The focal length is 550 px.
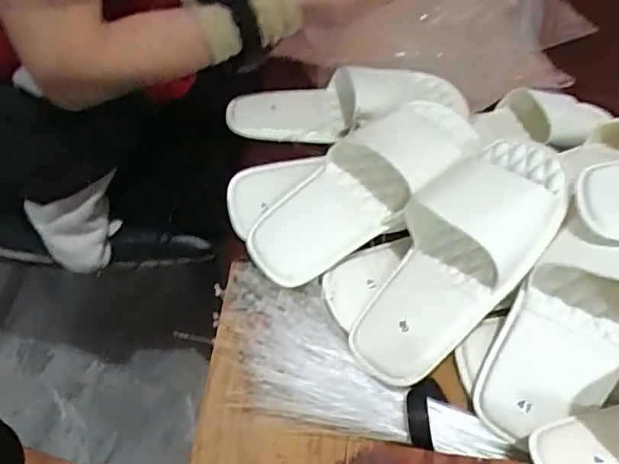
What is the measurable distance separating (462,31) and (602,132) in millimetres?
302

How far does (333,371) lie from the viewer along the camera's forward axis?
1.390 ft

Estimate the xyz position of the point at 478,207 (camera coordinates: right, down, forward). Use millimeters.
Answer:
(144, -21, 471)

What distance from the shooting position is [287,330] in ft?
1.429

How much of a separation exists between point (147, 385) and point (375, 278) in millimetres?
775

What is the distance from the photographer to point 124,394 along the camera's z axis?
109.8 centimetres

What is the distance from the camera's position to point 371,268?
495 millimetres

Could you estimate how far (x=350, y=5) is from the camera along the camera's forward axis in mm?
618

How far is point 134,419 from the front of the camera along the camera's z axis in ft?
3.537

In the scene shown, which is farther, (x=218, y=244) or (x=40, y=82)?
(x=218, y=244)

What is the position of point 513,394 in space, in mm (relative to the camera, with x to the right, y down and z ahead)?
(150, 120, 407)

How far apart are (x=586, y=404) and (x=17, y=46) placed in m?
0.562

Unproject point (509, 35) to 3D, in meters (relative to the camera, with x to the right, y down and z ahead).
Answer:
(0.303, -0.297, 0.834)

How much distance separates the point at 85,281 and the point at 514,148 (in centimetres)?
115.6

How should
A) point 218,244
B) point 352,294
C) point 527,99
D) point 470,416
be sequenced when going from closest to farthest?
point 470,416, point 352,294, point 527,99, point 218,244

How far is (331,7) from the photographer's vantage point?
0.633 meters

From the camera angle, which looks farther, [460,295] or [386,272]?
[386,272]

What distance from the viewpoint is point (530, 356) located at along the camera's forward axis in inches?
16.15

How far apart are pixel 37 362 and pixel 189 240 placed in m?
0.595

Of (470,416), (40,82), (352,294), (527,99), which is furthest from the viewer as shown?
(527,99)

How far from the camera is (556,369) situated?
0.400 m

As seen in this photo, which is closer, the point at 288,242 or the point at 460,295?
the point at 460,295

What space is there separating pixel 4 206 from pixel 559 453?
68.6 cm
